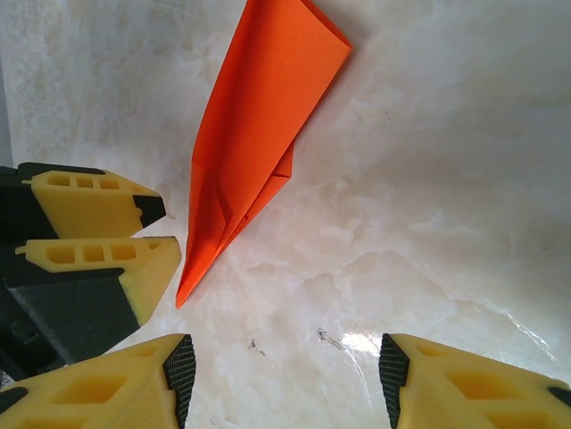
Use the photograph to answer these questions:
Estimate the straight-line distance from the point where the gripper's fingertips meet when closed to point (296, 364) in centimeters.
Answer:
9.4

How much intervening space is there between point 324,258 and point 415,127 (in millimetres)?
68

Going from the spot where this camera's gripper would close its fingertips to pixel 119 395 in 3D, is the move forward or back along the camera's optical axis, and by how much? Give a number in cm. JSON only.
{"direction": "back", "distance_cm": 3.1}

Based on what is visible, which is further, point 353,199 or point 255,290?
point 255,290

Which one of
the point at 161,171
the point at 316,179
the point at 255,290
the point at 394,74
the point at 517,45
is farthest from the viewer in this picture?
the point at 161,171

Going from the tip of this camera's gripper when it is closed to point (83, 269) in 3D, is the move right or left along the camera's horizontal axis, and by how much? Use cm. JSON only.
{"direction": "left", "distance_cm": 8.0}

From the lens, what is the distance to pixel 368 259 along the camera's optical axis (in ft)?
0.474

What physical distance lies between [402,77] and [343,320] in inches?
4.03

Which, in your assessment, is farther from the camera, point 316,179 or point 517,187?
point 316,179

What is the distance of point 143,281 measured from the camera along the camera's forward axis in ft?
0.494

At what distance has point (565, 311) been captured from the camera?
101mm

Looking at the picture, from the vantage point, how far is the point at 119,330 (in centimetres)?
15.5

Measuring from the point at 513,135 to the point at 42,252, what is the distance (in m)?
0.172

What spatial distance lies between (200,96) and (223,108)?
3.3 cm

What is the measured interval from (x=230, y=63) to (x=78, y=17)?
0.257 meters

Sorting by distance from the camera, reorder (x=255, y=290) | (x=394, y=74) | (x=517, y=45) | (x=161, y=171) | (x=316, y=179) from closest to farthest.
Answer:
1. (x=517, y=45)
2. (x=394, y=74)
3. (x=316, y=179)
4. (x=255, y=290)
5. (x=161, y=171)

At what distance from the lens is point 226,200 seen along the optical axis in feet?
0.646

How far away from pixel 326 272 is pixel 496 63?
0.101m

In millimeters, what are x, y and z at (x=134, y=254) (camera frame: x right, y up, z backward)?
(-68, -16, -157)

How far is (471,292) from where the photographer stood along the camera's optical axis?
11.8 centimetres

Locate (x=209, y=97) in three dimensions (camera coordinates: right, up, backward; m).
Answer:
(-0.045, 0.071, -0.206)

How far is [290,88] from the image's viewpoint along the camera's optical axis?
15.9cm

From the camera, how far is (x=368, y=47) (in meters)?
0.135

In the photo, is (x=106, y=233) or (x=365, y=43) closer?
(x=365, y=43)

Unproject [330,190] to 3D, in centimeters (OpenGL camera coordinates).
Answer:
(2.0, 1.2, -15.4)

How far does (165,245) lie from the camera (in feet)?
0.544

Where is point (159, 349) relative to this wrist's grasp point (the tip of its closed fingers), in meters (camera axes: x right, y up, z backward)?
(-0.029, 0.005, 0.014)
